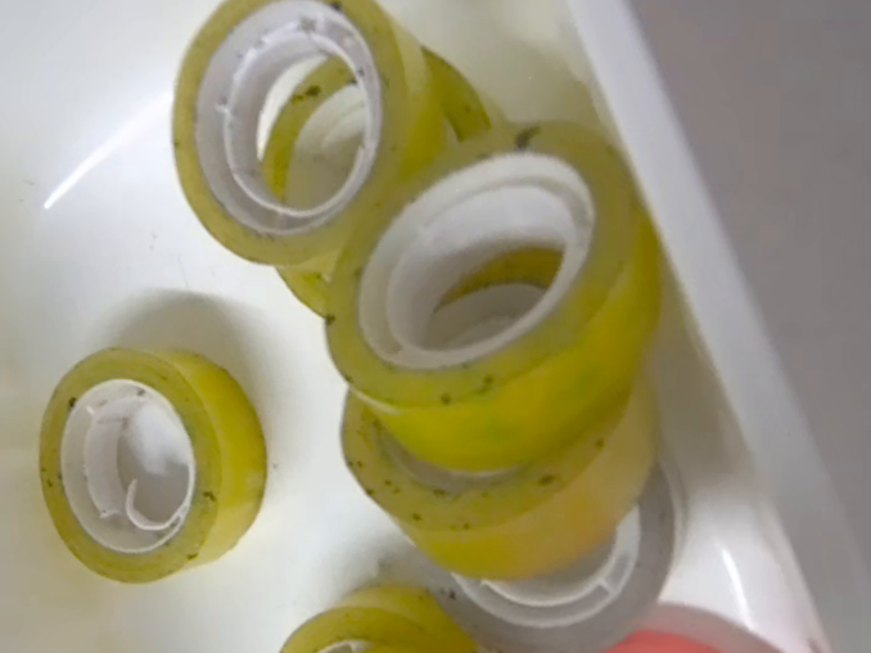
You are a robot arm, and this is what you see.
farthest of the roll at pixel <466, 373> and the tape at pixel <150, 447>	The tape
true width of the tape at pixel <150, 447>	0.052 meters
